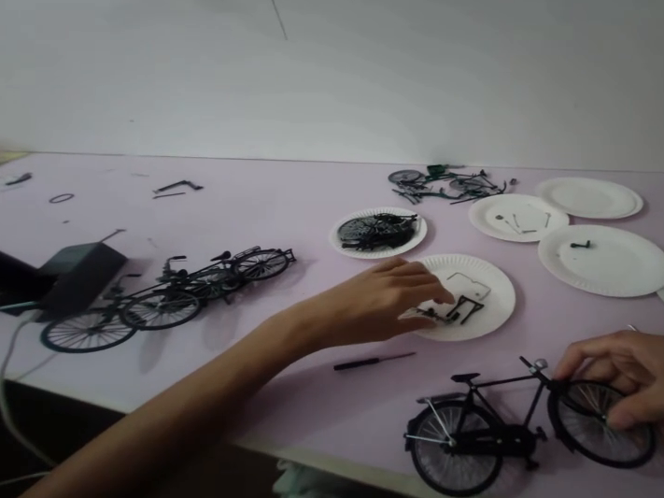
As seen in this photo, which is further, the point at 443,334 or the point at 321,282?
the point at 321,282

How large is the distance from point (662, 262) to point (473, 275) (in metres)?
0.245

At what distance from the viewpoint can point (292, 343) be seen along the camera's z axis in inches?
10.16

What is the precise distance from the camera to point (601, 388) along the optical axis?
0.656ft

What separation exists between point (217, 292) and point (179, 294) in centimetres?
3.8

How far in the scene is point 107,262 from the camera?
22.57 inches

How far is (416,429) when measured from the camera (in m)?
0.237

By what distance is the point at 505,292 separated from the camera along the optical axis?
310mm

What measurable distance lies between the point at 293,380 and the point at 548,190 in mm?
519

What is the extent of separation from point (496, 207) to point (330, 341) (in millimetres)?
378

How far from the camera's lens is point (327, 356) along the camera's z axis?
1.058ft

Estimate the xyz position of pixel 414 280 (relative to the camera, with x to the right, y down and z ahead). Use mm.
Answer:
(76, 39, 267)

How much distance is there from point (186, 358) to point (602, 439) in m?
0.409

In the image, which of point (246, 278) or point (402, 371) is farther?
point (246, 278)

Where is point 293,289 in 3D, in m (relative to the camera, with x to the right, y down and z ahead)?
(-0.046, 0.071, 0.430)

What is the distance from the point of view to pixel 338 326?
25.4 centimetres

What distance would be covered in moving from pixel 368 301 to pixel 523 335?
0.174 metres

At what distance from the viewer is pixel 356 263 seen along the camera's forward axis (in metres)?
0.429

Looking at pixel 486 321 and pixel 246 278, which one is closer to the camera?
pixel 486 321

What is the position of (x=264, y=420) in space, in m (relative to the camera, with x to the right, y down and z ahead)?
(-0.053, 0.196, 0.294)

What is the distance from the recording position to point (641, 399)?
0.167m
